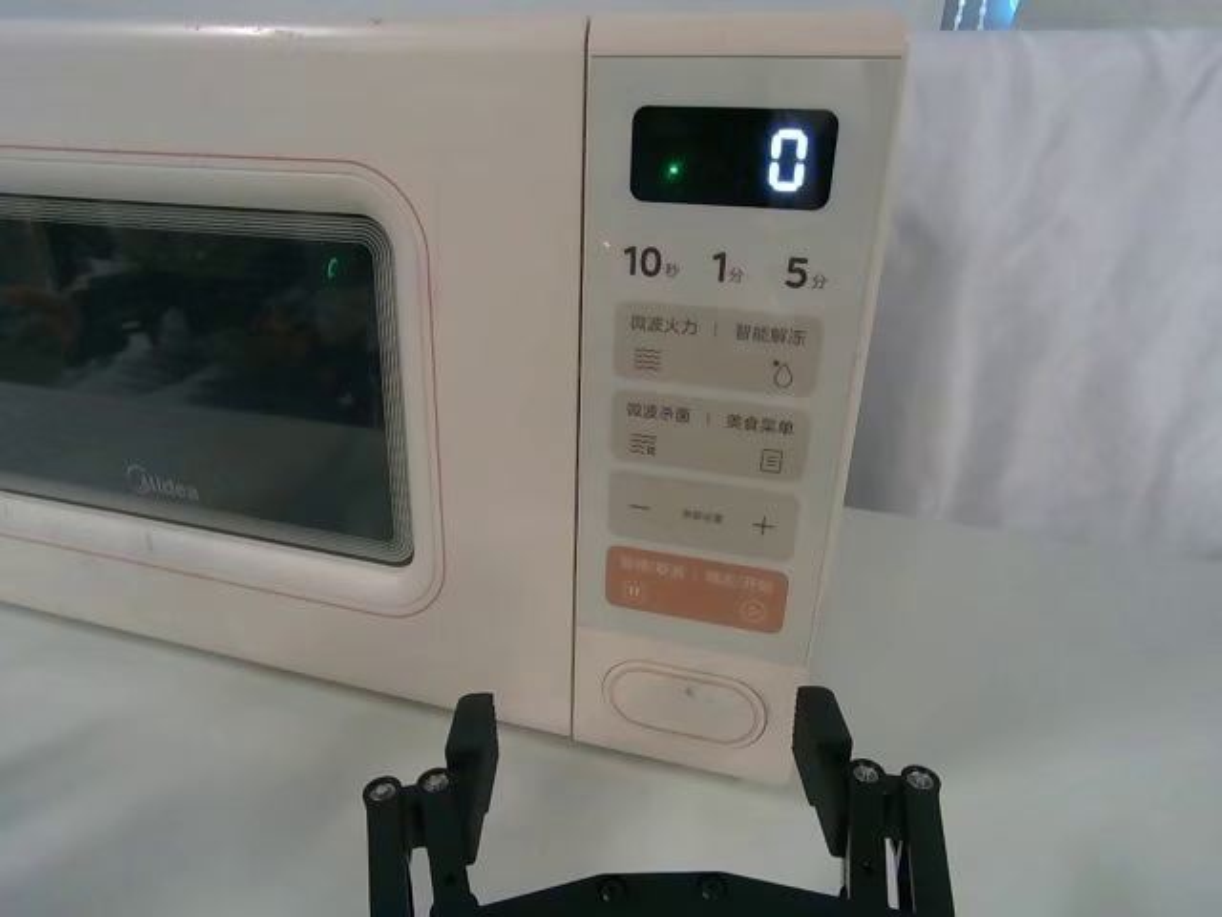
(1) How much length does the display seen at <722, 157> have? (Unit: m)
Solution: ~0.052 metres.
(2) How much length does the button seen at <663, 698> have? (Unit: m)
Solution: ~0.056 metres.
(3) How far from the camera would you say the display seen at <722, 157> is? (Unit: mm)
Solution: ~196 millimetres.
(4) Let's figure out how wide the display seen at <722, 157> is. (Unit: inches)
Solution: ~0.9 inches.
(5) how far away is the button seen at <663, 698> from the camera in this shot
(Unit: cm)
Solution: ~26.4 centimetres.
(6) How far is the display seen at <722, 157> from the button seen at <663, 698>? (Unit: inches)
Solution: ~6.9 inches.
